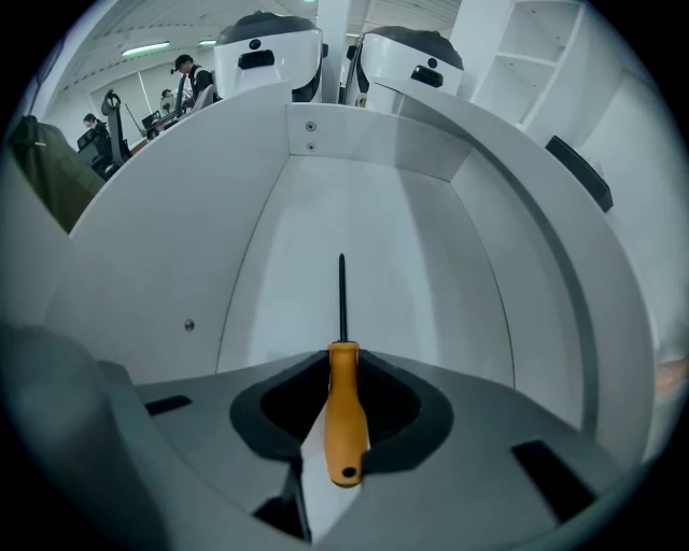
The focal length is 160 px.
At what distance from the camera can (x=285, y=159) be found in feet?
0.69

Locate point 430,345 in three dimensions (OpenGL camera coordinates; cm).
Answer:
(7.2, -6.1, -11.9)

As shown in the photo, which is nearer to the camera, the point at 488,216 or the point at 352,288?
the point at 352,288

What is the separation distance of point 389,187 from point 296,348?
0.721 ft

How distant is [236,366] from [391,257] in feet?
0.53

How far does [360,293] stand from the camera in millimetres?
134

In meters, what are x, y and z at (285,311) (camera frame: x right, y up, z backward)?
(-0.045, -0.030, -0.122)

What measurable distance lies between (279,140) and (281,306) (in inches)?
8.31

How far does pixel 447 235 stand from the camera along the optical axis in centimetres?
17.8

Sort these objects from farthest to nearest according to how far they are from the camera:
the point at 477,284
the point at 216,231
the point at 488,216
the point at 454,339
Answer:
1. the point at 488,216
2. the point at 477,284
3. the point at 454,339
4. the point at 216,231

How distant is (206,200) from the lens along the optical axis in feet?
0.26

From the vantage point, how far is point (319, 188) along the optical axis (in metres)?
0.19

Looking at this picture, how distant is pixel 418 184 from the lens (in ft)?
0.72

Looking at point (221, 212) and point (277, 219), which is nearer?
point (221, 212)

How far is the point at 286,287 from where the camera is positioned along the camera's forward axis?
0.13 m

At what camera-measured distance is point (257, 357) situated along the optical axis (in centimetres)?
10.4
